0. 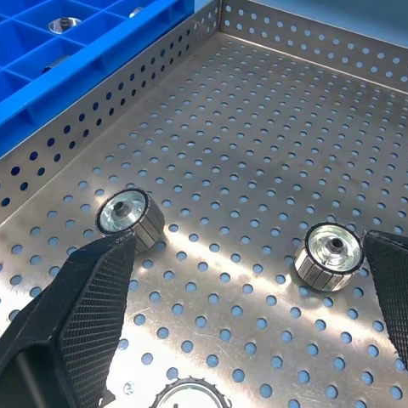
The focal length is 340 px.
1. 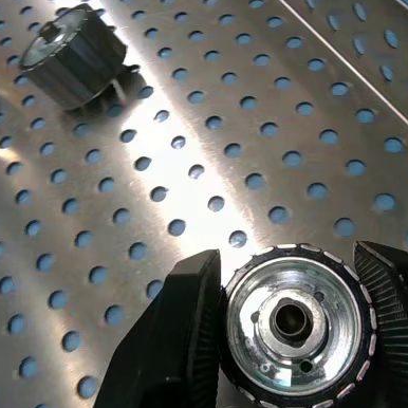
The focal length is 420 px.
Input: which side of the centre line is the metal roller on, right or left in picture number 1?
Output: Left.
